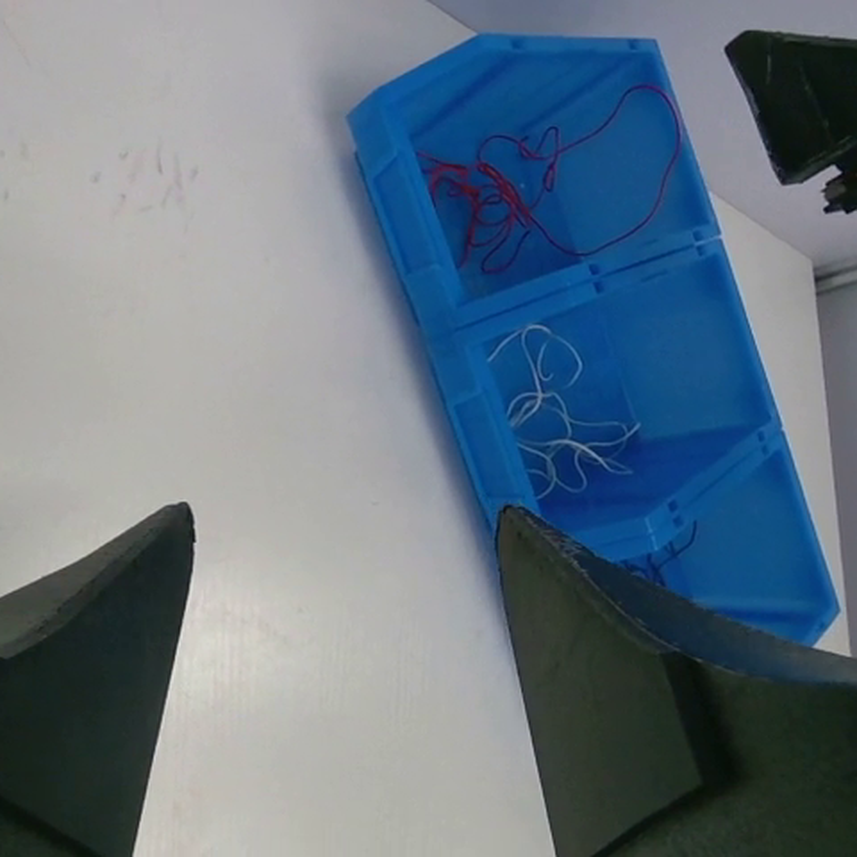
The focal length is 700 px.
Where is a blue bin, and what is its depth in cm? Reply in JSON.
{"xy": [499, 84], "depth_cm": 45.0}
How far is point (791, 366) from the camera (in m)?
0.806
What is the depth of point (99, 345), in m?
0.355
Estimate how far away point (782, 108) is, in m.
0.324
